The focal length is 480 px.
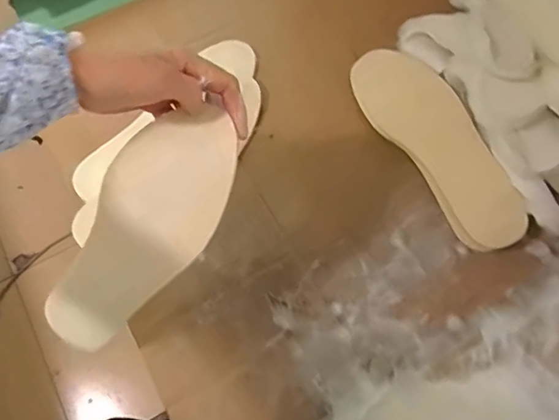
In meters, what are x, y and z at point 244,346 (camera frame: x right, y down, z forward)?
(-0.035, 0.137, 0.486)

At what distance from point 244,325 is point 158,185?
191 mm

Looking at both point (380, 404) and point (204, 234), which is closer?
point (204, 234)

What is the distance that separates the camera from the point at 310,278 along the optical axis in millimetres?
509

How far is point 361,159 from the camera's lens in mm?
569

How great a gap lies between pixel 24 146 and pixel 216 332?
1150mm

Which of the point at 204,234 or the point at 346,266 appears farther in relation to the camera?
the point at 346,266

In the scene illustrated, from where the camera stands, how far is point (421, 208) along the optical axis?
1.757ft

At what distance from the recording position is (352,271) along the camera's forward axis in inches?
20.13

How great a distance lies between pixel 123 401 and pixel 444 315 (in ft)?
3.047

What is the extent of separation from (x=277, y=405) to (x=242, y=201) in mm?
217

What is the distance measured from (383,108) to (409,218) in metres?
0.147

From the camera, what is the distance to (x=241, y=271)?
0.517 m

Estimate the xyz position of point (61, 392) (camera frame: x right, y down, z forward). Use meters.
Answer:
(-0.518, 0.432, 1.147)

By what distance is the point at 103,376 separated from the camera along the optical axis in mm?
1169

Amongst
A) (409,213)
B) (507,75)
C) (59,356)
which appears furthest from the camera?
(59,356)

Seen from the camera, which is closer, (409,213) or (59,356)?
(409,213)

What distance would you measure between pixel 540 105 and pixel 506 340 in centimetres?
23.0

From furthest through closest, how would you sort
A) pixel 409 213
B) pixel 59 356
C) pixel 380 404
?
pixel 59 356
pixel 409 213
pixel 380 404

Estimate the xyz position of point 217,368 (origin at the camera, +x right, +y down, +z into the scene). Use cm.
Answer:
(-6.1, 15.7, 48.0)

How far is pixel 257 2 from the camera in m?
0.664

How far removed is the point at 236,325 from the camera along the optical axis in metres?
0.495

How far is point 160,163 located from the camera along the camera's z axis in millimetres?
372
